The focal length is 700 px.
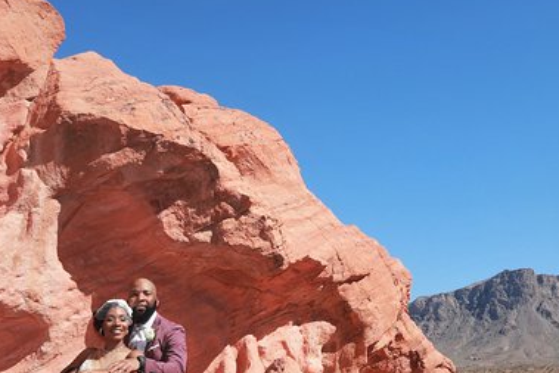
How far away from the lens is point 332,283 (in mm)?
8520

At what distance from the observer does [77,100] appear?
732cm

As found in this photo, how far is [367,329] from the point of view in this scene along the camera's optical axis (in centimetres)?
884

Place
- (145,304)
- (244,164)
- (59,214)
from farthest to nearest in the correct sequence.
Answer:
(244,164) > (59,214) > (145,304)

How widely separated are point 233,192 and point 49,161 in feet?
6.24

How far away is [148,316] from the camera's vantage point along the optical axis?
6127mm

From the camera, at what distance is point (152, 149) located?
745 centimetres

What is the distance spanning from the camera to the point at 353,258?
8816 mm

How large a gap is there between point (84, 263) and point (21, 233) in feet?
2.59

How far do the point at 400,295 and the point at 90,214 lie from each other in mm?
4808

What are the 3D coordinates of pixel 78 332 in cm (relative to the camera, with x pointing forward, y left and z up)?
(706, 200, -146)

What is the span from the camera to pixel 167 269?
7872 millimetres

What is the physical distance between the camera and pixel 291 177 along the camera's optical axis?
900 centimetres

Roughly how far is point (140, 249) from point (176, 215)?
1.83 ft

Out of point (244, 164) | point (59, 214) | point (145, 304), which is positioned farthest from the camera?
point (244, 164)

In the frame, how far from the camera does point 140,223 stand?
299 inches

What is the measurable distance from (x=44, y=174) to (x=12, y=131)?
51 cm

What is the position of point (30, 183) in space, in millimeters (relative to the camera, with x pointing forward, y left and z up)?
(6958, 2394, 18)

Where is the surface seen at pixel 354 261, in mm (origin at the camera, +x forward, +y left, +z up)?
(8827, -952, -953)

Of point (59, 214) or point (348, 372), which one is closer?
point (59, 214)

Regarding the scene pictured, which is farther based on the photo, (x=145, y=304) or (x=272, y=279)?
(x=272, y=279)

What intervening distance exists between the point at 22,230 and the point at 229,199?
2.12 metres
